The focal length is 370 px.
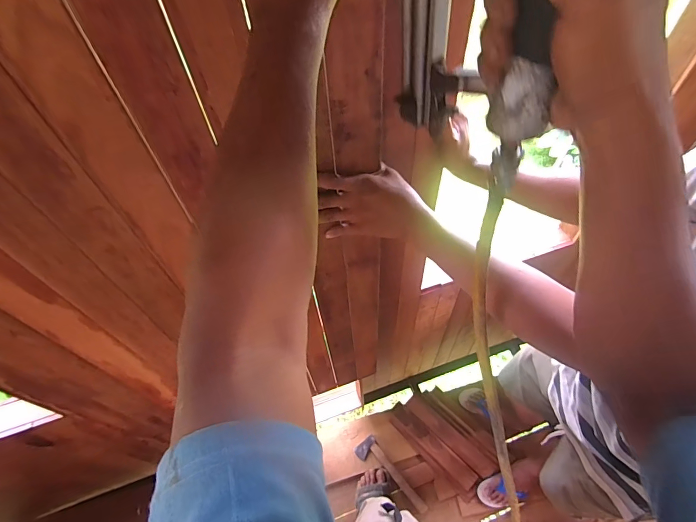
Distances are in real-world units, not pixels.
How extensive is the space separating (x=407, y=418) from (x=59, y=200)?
4.281ft

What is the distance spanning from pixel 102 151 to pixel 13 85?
0.261ft

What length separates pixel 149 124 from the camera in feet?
1.326

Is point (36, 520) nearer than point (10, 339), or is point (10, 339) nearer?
point (10, 339)

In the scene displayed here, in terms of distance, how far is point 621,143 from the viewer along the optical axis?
0.209 m

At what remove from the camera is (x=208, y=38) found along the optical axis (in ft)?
1.212

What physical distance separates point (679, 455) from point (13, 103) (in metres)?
0.582

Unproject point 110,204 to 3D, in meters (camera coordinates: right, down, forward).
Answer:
(-0.271, -0.063, 0.455)

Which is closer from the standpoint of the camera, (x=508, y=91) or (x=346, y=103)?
(x=508, y=91)

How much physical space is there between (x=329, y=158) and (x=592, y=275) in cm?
34.0

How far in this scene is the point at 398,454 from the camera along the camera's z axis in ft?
4.446

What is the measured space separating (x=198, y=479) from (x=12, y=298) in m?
0.513

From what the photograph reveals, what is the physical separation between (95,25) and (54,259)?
0.961 ft

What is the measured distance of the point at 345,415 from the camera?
1.478m

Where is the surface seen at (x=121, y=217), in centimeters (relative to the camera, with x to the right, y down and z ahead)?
(-26.8, -4.9, 47.2)

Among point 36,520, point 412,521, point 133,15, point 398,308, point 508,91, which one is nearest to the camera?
point 508,91

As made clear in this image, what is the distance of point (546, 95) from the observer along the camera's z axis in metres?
0.233

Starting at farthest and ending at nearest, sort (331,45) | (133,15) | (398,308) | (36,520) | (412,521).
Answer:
(36,520), (398,308), (412,521), (331,45), (133,15)

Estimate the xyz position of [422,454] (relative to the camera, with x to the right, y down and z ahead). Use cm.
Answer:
(27.8, 72.0, 132.5)

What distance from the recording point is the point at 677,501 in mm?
212

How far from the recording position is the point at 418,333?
124.2 cm

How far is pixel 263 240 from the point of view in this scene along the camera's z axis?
23.2 cm

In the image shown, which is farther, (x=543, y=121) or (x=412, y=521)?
(x=412, y=521)
